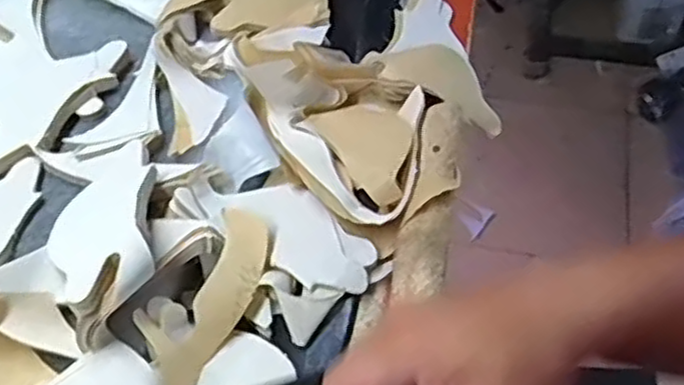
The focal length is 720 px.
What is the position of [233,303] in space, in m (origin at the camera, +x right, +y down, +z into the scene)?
(-0.083, 0.085, 0.559)

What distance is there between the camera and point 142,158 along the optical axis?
0.601m

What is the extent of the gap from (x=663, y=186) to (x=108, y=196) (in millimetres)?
1700

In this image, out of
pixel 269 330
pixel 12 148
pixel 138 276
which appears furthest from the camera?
pixel 12 148

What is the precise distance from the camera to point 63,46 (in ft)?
2.379

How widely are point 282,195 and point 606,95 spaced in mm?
1636

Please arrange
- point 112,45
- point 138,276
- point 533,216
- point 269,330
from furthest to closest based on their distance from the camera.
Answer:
1. point 533,216
2. point 112,45
3. point 269,330
4. point 138,276

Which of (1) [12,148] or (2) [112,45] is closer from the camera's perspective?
(1) [12,148]

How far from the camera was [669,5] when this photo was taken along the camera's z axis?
1948 millimetres

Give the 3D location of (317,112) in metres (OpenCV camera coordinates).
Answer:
(-0.022, -0.073, 0.655)

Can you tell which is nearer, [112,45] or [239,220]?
[239,220]

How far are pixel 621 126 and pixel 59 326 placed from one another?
5.776 ft

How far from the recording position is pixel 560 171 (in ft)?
6.338

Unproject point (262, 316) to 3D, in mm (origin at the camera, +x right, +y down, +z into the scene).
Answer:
(-62, 97, 570)

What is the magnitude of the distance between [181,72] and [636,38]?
176.6cm

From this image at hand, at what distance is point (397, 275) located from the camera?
55.4 centimetres

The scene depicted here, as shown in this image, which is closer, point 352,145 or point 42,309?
point 42,309

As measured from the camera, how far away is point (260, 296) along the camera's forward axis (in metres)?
0.576

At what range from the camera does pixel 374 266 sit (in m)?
0.581

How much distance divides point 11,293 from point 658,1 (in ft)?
6.285

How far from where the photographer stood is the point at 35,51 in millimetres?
698

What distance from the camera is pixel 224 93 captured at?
2.232 feet

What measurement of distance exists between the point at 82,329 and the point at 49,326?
3.6cm
